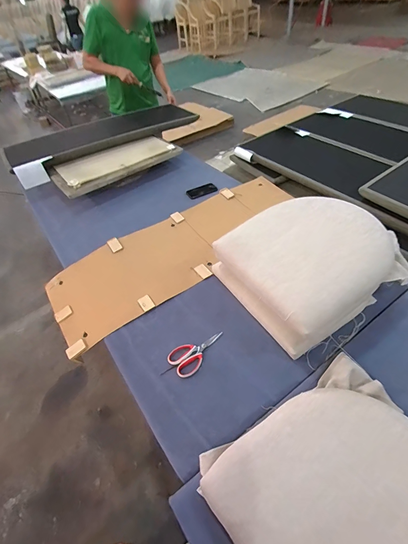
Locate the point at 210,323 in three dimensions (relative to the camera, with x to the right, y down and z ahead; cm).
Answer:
(2.4, 17.5, 99.9)

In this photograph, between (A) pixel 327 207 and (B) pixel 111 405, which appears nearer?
(A) pixel 327 207

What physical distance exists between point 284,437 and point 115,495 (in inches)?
42.22

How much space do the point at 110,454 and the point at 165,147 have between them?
5.510 ft

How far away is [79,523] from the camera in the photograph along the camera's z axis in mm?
1262

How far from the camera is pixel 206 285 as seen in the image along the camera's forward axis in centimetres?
111.5

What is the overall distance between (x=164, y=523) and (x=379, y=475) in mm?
1038

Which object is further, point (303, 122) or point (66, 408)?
point (303, 122)

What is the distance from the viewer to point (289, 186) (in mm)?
1599

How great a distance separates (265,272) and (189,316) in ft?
1.021

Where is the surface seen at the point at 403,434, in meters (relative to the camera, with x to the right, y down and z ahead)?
(0.432, 0.352, 0.634)

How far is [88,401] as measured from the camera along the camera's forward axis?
168.5cm

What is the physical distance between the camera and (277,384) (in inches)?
32.96

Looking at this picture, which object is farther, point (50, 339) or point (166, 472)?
point (50, 339)

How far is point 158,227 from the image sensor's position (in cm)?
132.6

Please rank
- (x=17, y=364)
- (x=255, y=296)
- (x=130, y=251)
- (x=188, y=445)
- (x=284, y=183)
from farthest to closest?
(x=17, y=364), (x=284, y=183), (x=130, y=251), (x=255, y=296), (x=188, y=445)

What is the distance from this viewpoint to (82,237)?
162.0 cm

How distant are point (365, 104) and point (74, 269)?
227.2 centimetres

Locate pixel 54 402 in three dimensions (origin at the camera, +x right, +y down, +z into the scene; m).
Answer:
(-0.855, 0.747, 1.681)

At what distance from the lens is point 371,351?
0.876 m

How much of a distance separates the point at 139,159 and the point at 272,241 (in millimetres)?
1086

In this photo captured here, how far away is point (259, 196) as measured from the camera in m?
1.454

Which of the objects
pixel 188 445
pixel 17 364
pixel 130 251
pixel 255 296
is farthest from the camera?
pixel 17 364
